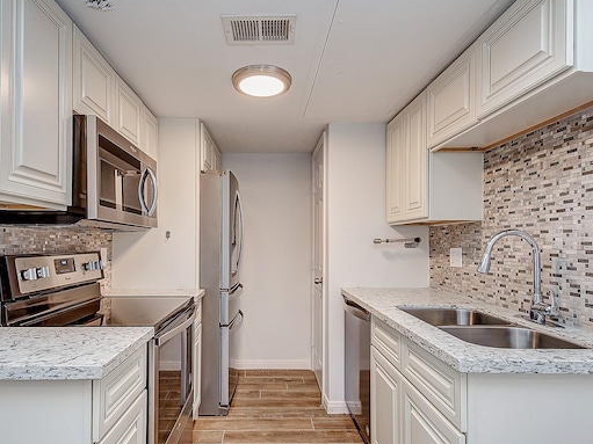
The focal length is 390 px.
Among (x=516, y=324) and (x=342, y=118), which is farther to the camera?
(x=342, y=118)

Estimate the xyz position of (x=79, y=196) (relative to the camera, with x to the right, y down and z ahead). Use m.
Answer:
(-0.89, -0.10, 1.56)

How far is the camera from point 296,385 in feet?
11.1

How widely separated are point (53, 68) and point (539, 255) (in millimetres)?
2074

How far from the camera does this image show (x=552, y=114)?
1.64 meters

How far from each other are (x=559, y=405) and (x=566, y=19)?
118 cm

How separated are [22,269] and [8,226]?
194mm

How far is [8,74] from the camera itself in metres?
1.16

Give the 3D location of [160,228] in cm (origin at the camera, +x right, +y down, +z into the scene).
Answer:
(-96, 5, 272)

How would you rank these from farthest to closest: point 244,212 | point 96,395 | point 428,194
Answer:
point 244,212 → point 428,194 → point 96,395

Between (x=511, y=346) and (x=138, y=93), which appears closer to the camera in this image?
(x=511, y=346)

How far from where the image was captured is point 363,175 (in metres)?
2.95

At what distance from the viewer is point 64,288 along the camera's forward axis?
1886 mm

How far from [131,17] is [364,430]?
2466 mm

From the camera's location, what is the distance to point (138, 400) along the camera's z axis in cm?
140

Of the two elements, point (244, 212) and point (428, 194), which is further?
point (244, 212)

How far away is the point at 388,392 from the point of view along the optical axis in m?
1.93

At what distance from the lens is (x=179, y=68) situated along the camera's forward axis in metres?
2.00

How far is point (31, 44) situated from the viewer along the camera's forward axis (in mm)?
1273

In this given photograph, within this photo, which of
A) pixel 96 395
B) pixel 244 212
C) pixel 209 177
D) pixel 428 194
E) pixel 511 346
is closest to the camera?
pixel 96 395

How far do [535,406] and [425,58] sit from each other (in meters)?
1.55

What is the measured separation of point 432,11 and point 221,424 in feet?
8.70

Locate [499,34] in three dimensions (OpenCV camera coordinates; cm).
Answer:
(79, -73, 159)
